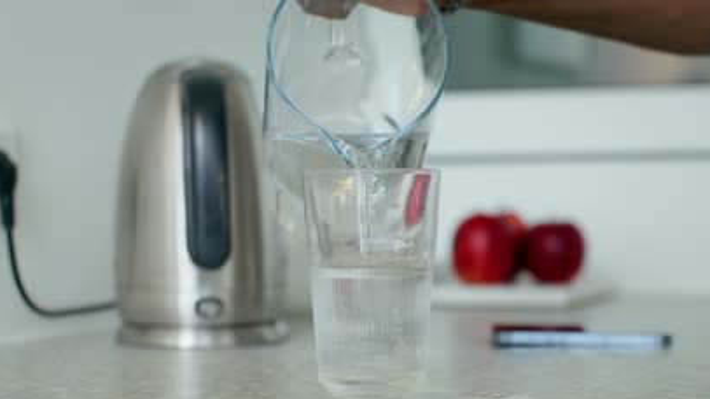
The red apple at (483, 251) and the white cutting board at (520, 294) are 0.11 m apart.
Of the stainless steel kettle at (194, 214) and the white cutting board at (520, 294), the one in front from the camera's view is the stainless steel kettle.
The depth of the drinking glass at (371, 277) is 1.25 m.
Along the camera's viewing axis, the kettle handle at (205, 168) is 1.58 m out.
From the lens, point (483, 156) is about 2.23 m away.
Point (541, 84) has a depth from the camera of 2.22 m.
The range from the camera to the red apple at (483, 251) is 2.03 m.
